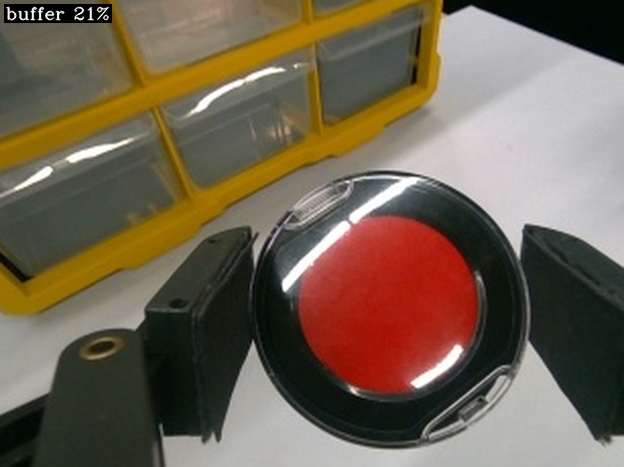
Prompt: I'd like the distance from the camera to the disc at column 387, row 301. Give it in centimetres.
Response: Estimated at 7.8 cm.

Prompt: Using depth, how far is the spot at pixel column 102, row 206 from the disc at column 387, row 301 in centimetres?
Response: Just about 26.5 cm.

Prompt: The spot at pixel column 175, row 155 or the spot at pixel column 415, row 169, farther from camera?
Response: The spot at pixel column 415, row 169 is further.

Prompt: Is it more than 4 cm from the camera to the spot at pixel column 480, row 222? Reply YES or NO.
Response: YES

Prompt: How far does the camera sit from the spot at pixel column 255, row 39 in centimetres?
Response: The camera is 29.0 cm from the spot at pixel column 255, row 39.

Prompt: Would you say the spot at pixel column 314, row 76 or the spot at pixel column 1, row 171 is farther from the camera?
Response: The spot at pixel column 314, row 76 is farther.

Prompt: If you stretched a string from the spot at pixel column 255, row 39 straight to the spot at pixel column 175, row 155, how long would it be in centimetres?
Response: That's roughly 9.3 cm.

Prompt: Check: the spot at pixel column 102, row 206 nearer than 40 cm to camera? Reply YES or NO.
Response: YES

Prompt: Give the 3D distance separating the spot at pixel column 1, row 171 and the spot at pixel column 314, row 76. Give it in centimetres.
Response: My estimate is 20.7 cm.

